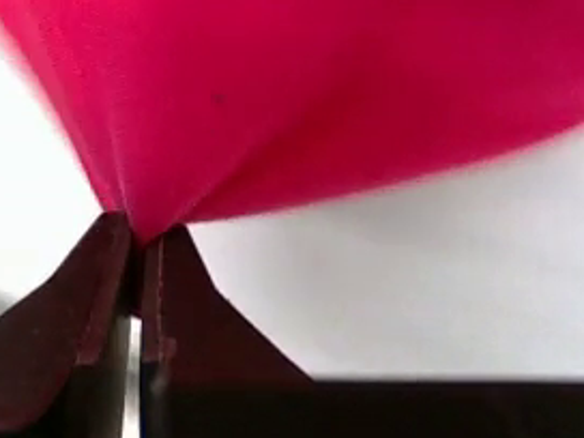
### What is the depth value of the spot at (273,299)? (Unit: centimetres) Answer in a sentence.
The camera is separated from the spot at (273,299) by 26.2 centimetres.

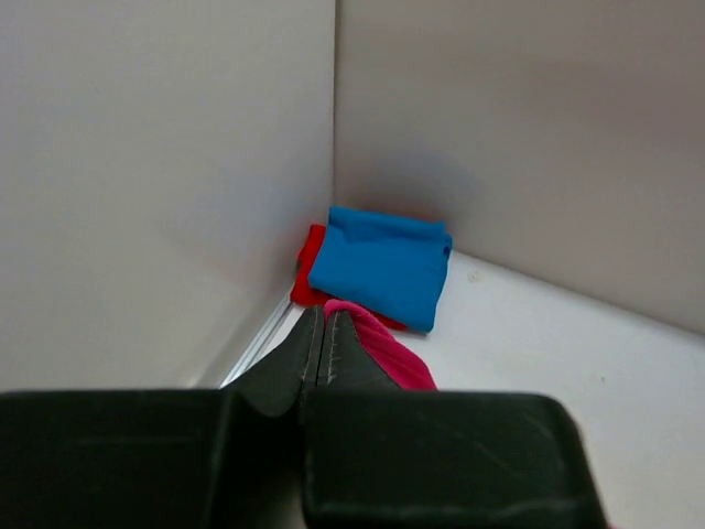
### What is the depth value of the spot at (613,337)? (Unit: centimetres) Answer in a sentence.
The camera is separated from the spot at (613,337) by 73.6 centimetres.

